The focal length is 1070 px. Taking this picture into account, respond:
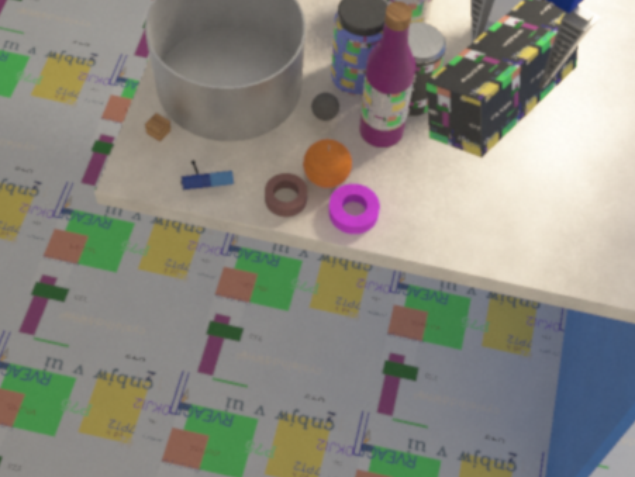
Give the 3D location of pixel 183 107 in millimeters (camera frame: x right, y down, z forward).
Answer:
(-169, -165, 1377)

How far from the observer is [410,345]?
2.24 metres

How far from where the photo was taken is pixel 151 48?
1342 millimetres

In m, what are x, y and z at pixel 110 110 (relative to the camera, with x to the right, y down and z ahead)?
(-0.473, -0.293, 2.508)

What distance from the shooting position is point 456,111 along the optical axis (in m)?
1.09

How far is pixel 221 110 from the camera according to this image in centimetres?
135.6

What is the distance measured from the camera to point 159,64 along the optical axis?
1.34 m

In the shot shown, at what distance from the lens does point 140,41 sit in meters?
2.61

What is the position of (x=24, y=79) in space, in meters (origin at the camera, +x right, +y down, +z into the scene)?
(-0.675, -0.367, 2.542)

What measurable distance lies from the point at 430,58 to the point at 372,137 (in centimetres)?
13.1

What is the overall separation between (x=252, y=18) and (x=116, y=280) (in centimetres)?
95.1

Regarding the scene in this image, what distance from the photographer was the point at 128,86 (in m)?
2.54

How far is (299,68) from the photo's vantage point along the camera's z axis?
4.537 ft

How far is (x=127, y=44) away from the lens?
2.61 metres
